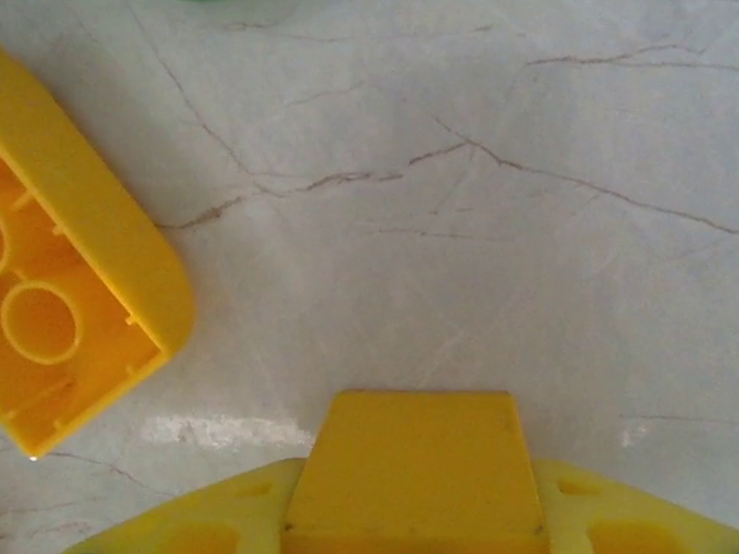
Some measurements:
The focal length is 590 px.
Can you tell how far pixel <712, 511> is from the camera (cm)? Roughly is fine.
about 10 centimetres
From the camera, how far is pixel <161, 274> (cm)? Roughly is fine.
about 9 centimetres
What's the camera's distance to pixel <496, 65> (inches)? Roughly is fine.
about 4 inches
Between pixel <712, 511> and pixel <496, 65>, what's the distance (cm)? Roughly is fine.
about 9 centimetres
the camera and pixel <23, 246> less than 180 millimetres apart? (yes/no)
yes
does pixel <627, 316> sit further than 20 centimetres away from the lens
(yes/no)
no
